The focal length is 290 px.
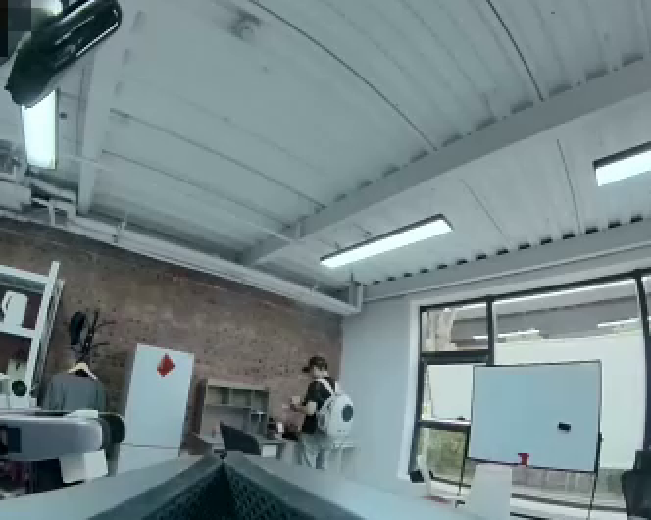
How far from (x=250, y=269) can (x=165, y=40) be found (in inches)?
92.80

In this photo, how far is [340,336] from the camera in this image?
15.541 ft

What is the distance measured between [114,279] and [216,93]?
6.839 ft

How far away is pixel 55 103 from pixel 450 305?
4459mm

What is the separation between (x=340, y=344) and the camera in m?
4.697

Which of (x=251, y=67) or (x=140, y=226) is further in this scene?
(x=140, y=226)

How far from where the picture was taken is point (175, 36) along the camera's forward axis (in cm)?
123.9

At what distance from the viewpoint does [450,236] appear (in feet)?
10.394

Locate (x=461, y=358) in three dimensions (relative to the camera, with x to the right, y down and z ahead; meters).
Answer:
(1.764, 1.157, 3.701)

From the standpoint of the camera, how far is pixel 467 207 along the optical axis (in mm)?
2673

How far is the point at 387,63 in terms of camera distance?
1517mm

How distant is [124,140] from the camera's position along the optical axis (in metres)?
1.816

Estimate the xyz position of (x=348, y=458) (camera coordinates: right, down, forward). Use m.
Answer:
(0.482, 2.768, 3.796)

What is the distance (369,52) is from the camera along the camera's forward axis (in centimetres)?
145.4

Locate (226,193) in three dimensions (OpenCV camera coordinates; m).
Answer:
(-0.845, -0.614, 2.537)

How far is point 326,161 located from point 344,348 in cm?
320.6

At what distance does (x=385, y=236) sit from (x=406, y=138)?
76.9 cm

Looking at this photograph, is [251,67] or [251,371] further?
[251,371]

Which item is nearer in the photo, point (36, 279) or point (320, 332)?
point (36, 279)

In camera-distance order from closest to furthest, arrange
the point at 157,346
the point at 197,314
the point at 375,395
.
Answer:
the point at 157,346, the point at 197,314, the point at 375,395

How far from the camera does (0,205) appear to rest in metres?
1.700

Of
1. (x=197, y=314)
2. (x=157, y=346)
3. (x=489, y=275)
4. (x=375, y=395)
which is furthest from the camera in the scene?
(x=375, y=395)

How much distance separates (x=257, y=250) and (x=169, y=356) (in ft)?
5.400
